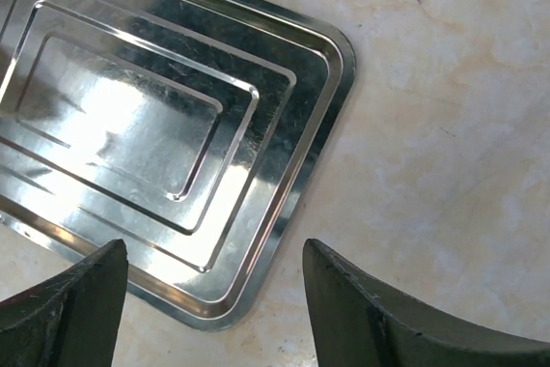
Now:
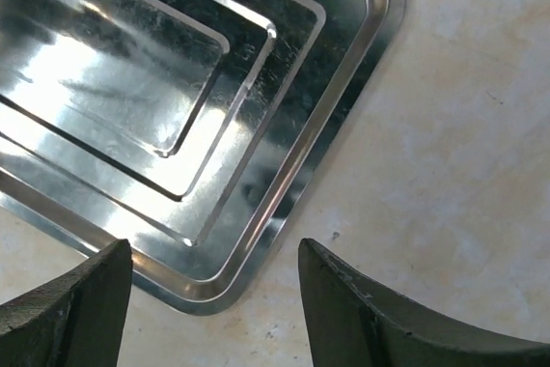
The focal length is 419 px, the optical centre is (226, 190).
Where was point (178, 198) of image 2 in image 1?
[189, 232]
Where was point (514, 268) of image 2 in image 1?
[486, 276]
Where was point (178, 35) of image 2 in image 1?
[182, 102]
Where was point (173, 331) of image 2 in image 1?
[192, 351]
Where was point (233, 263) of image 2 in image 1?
[238, 283]
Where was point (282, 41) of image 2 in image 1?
[263, 100]
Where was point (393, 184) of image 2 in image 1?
[369, 209]
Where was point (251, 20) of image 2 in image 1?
[238, 86]
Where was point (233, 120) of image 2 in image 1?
[230, 165]
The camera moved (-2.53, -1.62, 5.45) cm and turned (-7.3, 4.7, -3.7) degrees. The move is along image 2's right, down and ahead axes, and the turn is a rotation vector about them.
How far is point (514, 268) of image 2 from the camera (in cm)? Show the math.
Match in image 1: (486, 276)
Lens distortion: small
With the camera's turn undone = (486, 276) rotated by (7.3, -4.7, 3.7) degrees = (432, 233)
Parallax in x = 432 - 514 = -82 px
Pixels from centre = 432 - 226 = 206 px
Depth = (focal length × move right - pixels from centre × move ahead) / parallax = (419 × (-2.53) - 206 × 5.45) / (-82) = (-1060.07 - 1122.7) / (-82) = -2182.77 / (-82) = 26.6 cm
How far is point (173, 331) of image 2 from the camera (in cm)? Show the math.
Match in image 1: (192, 351)
Lens distortion: small
With the camera's turn undone = (192, 351) rotated by (7.3, -4.7, 3.7) degrees = (151, 290)
Parallax in y = 290 - 331 = -41 px
Pixels from centre = 290 - 190 = 100 px
Depth = (focal length × move down - pixels from centre × move ahead) / parallax = (419 × (-1.62) - 100 × 5.45) / (-41) = (-678.78 - 545) / (-41) = -1223.78 / (-41) = 29.8 cm
